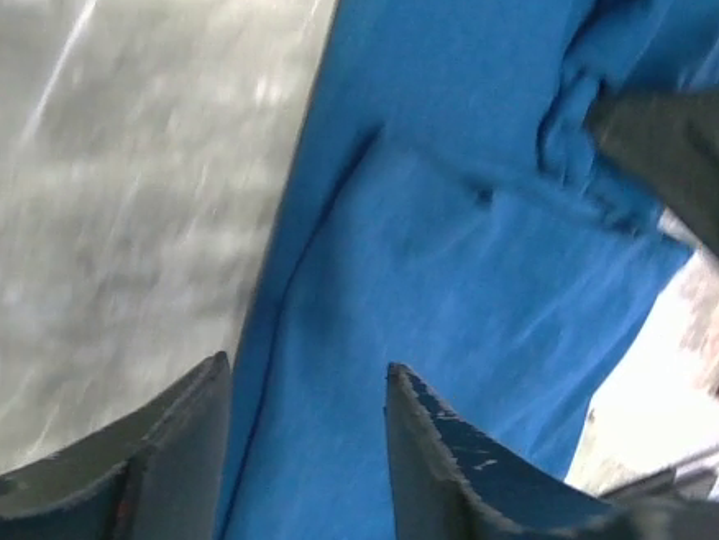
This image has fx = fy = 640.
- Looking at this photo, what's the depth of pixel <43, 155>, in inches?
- Roughly 5 in from the viewpoint.
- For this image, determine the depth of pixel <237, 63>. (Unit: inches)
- About 6 in from the camera.
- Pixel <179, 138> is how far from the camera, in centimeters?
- 16 cm from the camera.
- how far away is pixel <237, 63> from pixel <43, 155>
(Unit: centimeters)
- Straight line: 5 cm.
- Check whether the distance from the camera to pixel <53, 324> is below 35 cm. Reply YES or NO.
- YES
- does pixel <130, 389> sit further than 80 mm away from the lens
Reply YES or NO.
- YES
